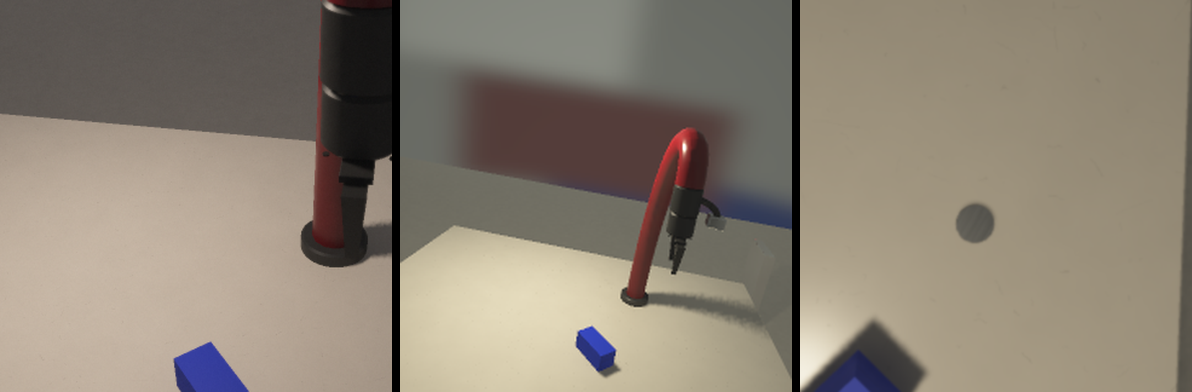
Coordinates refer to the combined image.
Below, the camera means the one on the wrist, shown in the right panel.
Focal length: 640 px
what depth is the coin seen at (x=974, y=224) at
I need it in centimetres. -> Around 40.7 centimetres
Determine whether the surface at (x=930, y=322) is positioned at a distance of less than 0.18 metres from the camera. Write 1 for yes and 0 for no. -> 0
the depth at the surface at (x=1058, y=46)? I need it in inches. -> Around 16.0 inches
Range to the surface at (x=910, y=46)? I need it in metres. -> Around 0.390 metres
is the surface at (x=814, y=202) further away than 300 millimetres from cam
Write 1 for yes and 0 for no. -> 1
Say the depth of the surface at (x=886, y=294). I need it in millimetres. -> Around 404 millimetres
